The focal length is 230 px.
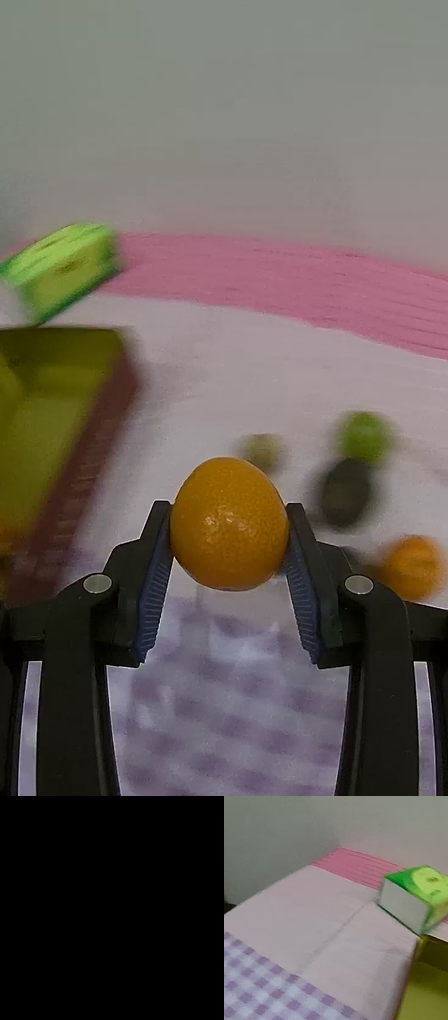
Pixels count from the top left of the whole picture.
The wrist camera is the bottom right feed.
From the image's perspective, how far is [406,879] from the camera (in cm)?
35.5

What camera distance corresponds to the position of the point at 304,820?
0.630 metres

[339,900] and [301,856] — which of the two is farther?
[301,856]

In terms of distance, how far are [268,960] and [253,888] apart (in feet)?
2.303

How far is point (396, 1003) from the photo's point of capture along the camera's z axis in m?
0.239

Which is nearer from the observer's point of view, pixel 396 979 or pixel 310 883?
pixel 396 979

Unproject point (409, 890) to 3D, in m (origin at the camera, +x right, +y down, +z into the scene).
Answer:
(0.109, -0.030, 0.335)

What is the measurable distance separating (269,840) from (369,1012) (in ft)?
2.201

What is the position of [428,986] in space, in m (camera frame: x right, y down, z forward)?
(0.118, 0.093, 0.262)

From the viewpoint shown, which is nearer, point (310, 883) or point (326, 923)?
point (326, 923)

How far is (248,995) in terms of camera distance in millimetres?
231

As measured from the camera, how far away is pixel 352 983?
257mm

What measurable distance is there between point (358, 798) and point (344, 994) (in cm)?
45.7

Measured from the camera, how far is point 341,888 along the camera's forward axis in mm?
429

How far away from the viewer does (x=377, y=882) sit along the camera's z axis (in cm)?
46.4

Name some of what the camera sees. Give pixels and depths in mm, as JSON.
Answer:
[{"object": "green tissue box", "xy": [419, 893], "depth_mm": 327}]

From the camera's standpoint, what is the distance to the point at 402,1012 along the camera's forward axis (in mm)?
230

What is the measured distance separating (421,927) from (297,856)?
1.604ft
